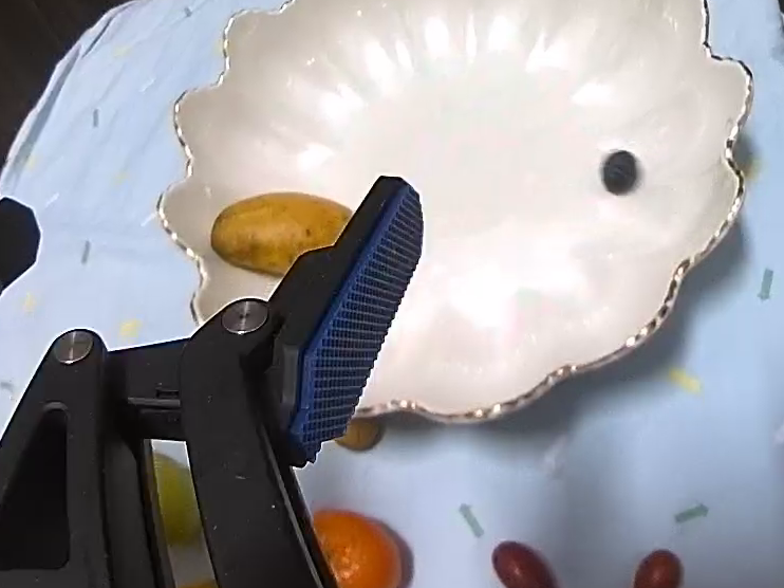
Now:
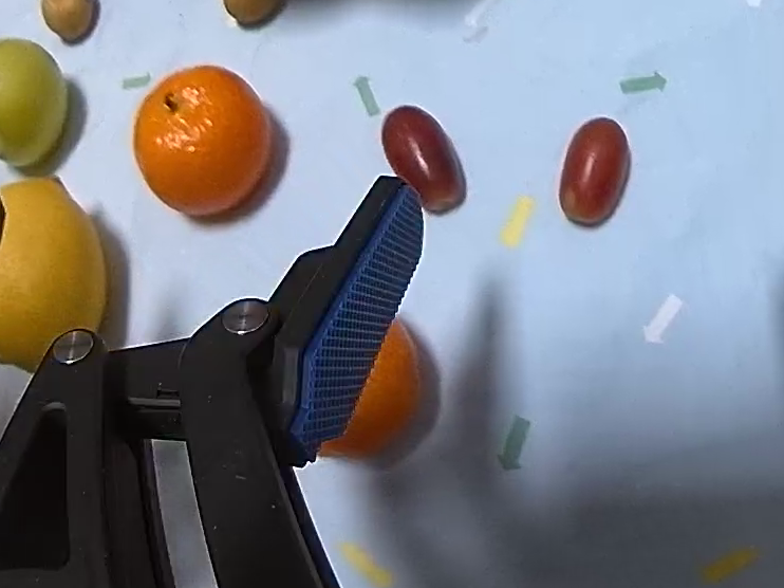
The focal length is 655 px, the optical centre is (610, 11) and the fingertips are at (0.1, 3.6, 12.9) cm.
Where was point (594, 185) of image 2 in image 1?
[660, 586]
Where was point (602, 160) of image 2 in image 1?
[665, 577]
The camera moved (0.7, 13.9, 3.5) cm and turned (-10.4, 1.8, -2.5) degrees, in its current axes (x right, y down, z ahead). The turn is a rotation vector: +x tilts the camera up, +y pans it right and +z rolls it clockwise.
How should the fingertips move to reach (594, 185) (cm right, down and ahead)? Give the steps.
Same point in image 1: (660, 586)
Lens distortion: too large to triangulate
Estimated depth ~ 17.3 cm
Right of the camera = (x - centre x) * depth / focal length = (594 - 610) * 17.3 / 655 = -0.4 cm
Down from the camera = (y - centre y) * depth / focal length = (185 - 11) * 17.3 / 655 = 4.6 cm
From the fingertips = (right, down, depth) - fingertips = (-0.4, 4.6, 17.3) - (0.1, 3.6, 12.9) = (-0.5, 1.0, 4.4) cm
Would closing now pinch that exact spot? no
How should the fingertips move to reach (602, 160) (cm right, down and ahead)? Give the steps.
Same point in image 1: (665, 577)
Lens distortion: too large to triangulate
Estimated depth ~ 17.6 cm
Right of the camera = (x - centre x) * depth / focal length = (602 - 610) * 17.6 / 655 = -0.2 cm
Down from the camera = (y - centre y) * depth / focal length = (160 - 11) * 17.6 / 655 = 4.0 cm
From the fingertips = (right, down, depth) - fingertips = (-0.2, 4.0, 17.6) - (0.1, 3.6, 12.9) = (-0.3, 0.4, 4.7) cm
Would closing now pinch that exact spot? no
